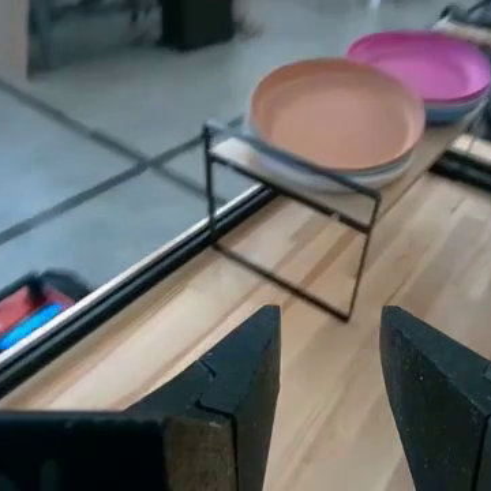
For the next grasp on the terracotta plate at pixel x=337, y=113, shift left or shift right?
right

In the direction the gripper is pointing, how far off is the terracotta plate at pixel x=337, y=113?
approximately 0.42m

